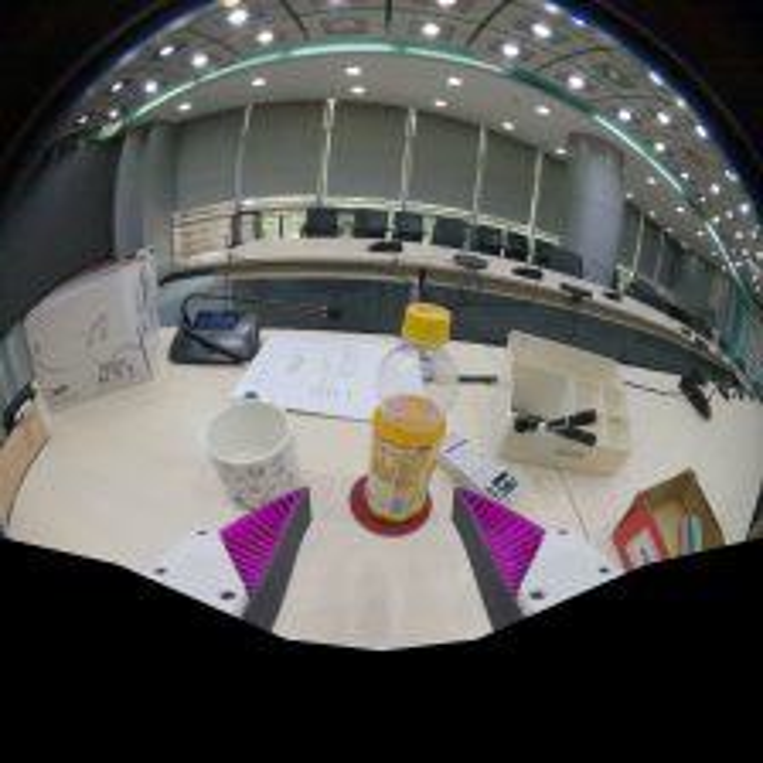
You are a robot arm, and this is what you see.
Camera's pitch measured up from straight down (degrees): 57 deg
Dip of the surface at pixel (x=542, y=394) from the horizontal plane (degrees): 89 deg
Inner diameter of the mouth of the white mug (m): 0.088 m
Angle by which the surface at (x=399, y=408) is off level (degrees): 86 deg
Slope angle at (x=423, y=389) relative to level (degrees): 71 deg
